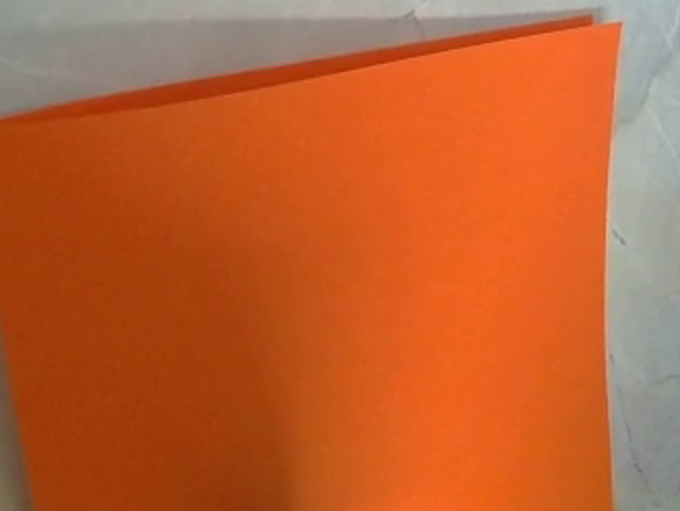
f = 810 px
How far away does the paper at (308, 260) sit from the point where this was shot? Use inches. Approx. 3.5 inches.
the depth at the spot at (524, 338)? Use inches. Approx. 4.7 inches.
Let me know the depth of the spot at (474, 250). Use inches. Approx. 4.3 inches.
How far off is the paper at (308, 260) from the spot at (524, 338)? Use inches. Approx. 1.8 inches.
